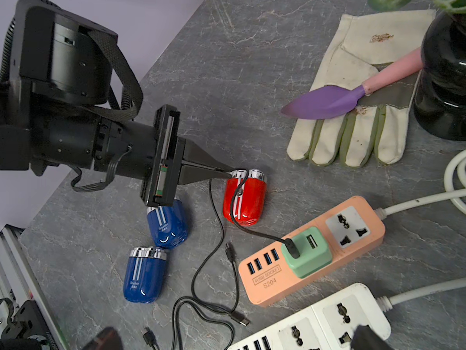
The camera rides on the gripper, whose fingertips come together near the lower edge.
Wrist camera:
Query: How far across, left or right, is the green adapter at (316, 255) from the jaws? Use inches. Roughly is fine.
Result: My estimate is 3 inches right.
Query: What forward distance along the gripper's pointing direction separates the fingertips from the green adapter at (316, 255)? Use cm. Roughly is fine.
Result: 13 centimetres more.
